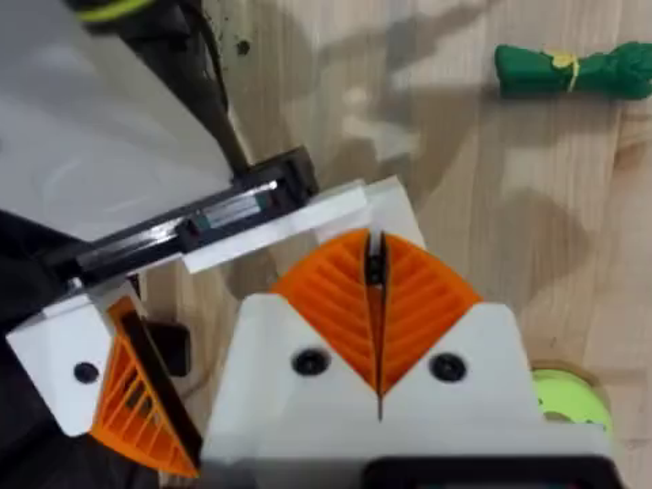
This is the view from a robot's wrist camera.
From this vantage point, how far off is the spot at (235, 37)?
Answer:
About 35.6 centimetres.
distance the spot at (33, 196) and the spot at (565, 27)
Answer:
About 31.0 centimetres.
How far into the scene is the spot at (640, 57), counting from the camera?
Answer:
About 27.8 centimetres.
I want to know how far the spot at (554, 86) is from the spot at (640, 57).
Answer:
About 4.9 centimetres.
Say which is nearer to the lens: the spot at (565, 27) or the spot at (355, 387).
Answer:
The spot at (355, 387).
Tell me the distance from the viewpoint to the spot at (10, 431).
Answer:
About 176.7 centimetres.
